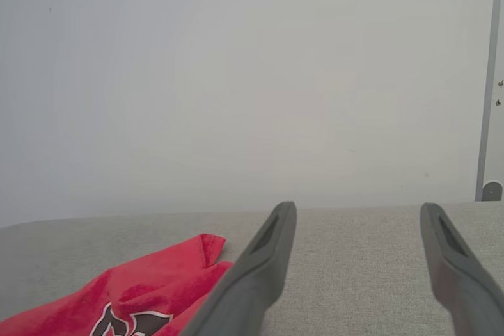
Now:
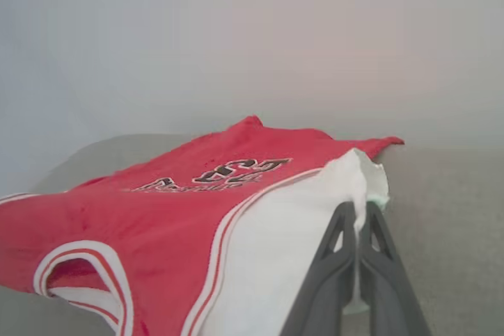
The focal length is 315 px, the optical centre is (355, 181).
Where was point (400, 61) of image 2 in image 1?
[328, 143]
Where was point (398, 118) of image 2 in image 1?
[325, 188]
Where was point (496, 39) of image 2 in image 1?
[395, 130]
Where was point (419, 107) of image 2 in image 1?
[342, 179]
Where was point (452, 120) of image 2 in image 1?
[368, 189]
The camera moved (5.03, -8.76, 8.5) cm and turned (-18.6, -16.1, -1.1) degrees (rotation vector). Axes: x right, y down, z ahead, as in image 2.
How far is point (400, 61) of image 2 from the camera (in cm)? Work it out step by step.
In image 1: (328, 143)
Lens distortion: small
Without the rotation = (328, 143) rotated by (18.6, 16.1, 1.1) degrees = (422, 29)
Parallax in y = 29 - 61 = -32 px
Pixels from centre = 29 - 181 = -152 px
Depth = (focal length · move down - pixels from centre · move ahead) / parallax = (315 · (-8.76) - (-152) · 8.5) / (-32) = (-2759.4 - (-1292)) / (-32) = -1467.4 / (-32) = 45.9 cm
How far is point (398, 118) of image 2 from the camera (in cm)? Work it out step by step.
In image 1: (325, 188)
Lens distortion: small
Without the rotation = (325, 188) rotated by (18.6, 16.1, 1.1) degrees = (417, 82)
Parallax in y = 82 - 118 = -36 px
Pixels from centre = 82 - 181 = -99 px
Depth = (focal length · move down - pixels from centre · move ahead) / parallax = (315 · (-8.76) - (-99) · 8.5) / (-36) = (-2759.4 - (-841.5)) / (-36) = -1917.9 / (-36) = 53.3 cm
